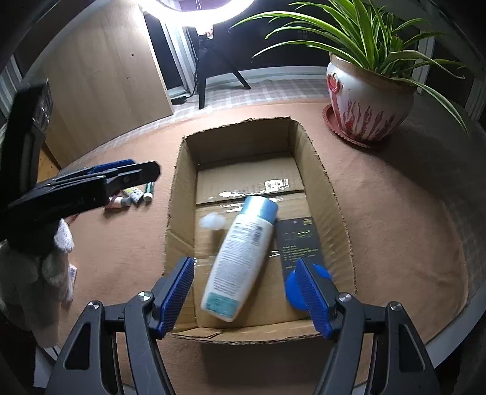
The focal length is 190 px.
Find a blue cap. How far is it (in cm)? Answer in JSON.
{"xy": [258, 206], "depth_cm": 21.9}
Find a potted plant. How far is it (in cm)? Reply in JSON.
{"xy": [372, 87], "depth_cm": 16.8}
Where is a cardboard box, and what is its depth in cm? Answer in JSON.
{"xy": [269, 158], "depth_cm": 28.4}
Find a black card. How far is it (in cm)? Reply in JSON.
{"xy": [297, 238], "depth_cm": 21.4}
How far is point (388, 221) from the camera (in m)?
0.21
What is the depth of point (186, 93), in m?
0.48
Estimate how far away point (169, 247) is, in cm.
17.8
